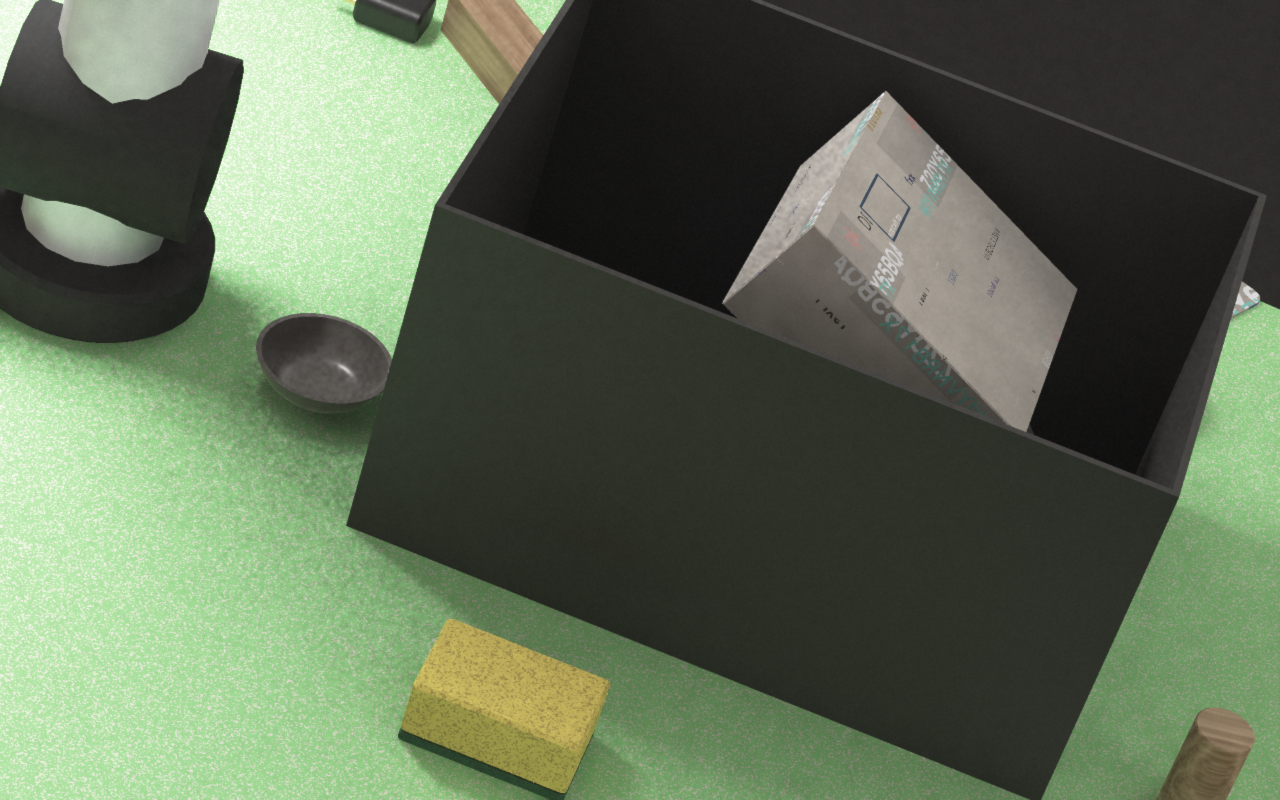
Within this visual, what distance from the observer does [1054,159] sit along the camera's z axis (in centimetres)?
212.1

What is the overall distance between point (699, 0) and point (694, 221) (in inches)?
5.81

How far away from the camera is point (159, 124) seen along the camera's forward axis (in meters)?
2.023

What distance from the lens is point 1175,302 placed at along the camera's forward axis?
2.151 meters

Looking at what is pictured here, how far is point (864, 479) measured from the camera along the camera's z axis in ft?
6.269

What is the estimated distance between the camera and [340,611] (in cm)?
197.2

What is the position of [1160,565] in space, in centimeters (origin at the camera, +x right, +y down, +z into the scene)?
(30.2, 9.6, 218.1)

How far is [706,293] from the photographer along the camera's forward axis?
2239mm

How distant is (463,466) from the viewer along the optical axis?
1.980 m

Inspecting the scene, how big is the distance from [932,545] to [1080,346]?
0.303 meters

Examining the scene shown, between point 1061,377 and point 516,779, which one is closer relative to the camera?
point 516,779

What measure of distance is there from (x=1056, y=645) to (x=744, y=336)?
23.3 centimetres

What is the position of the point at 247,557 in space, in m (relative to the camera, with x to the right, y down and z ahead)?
(-0.208, 0.083, 1.986)

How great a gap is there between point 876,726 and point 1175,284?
1.094 feet

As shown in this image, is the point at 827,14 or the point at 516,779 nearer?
the point at 516,779

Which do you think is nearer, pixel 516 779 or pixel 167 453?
pixel 516 779

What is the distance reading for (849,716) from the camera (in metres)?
2.000
